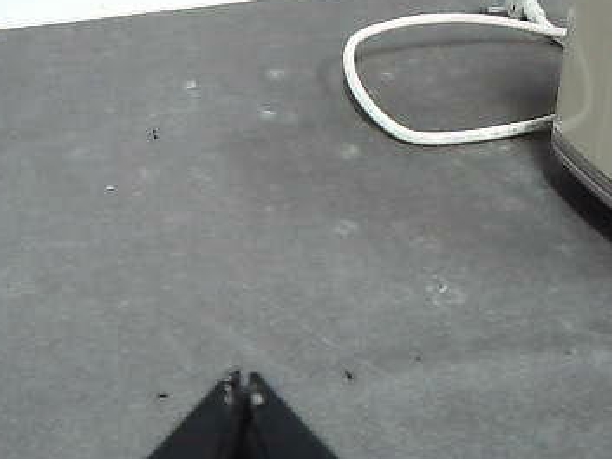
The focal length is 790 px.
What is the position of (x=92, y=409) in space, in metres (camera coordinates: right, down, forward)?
(-0.083, 0.070, 0.299)

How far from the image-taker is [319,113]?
1.724 ft

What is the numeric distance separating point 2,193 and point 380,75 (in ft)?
0.913

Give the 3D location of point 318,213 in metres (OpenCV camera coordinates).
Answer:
(0.006, -0.008, 0.416)

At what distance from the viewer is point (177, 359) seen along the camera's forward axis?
0.322 meters

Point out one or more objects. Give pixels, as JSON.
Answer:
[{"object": "white cord", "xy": [432, 137]}]

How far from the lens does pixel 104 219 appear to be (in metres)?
0.422

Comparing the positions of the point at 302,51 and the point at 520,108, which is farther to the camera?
the point at 302,51

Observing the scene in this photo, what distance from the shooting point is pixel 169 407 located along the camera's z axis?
299mm

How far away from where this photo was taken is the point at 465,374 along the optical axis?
0.308m

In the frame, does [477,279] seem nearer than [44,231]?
Yes

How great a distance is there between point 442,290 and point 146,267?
141 mm

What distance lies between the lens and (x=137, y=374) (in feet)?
1.032

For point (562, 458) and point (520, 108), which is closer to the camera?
point (562, 458)

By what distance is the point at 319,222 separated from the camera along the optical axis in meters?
0.409

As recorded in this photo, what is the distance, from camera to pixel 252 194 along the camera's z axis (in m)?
0.437

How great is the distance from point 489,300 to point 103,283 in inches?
6.99

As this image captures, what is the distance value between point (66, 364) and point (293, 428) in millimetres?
236
